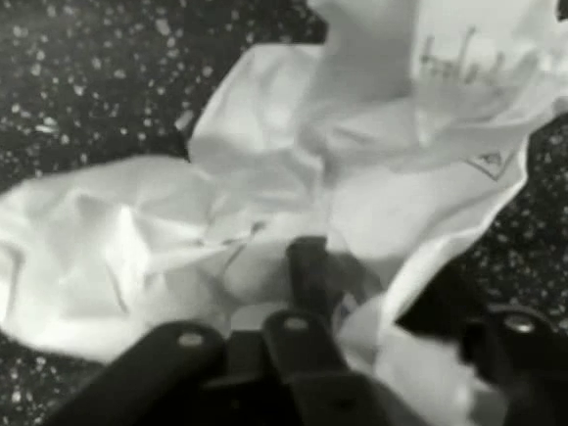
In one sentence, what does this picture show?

A blurry grayscale close-up shows dark gripper parts reaching into a wrinkled, light-colored sheet that lies on a dark, speckled surface.

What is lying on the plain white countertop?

The surface is dark and speckled, not plain white.

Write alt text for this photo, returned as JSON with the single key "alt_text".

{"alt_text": "Black-and-white view of dark gripper fingers at a crumpled, pale, paper-like sheet on a dark speckled surface."}

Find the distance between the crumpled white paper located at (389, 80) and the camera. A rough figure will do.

0.15 m.

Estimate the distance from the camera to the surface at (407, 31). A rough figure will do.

0.15 m.

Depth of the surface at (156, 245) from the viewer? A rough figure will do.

0.16 m.

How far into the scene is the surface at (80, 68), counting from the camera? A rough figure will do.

0.16 m.

